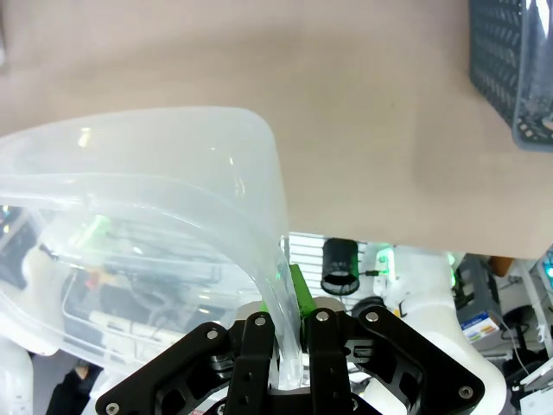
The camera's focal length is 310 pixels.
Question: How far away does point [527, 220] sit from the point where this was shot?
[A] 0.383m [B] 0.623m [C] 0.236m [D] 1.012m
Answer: A

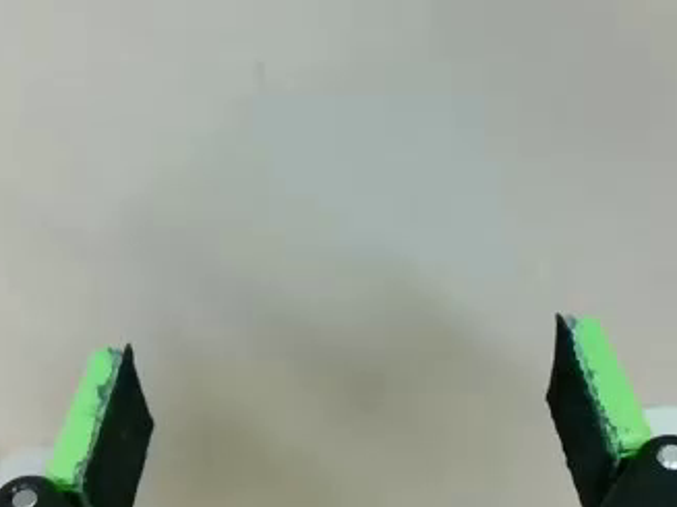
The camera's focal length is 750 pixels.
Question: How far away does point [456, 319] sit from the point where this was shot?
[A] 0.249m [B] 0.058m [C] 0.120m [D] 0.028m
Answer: A

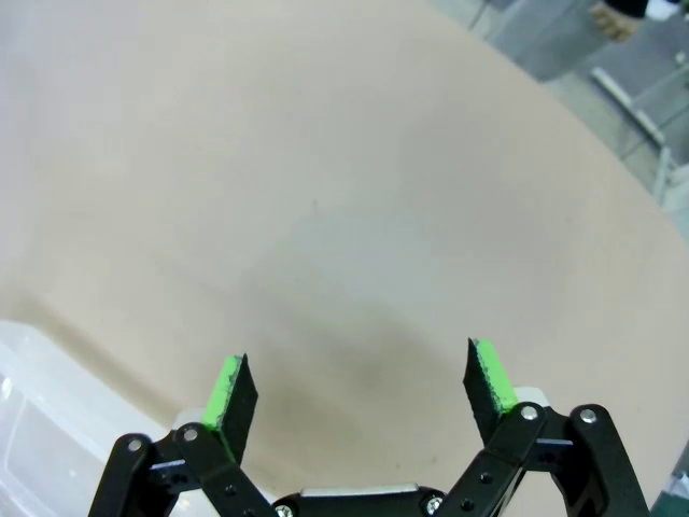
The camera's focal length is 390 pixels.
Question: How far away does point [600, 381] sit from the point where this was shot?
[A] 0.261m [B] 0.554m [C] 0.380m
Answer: A

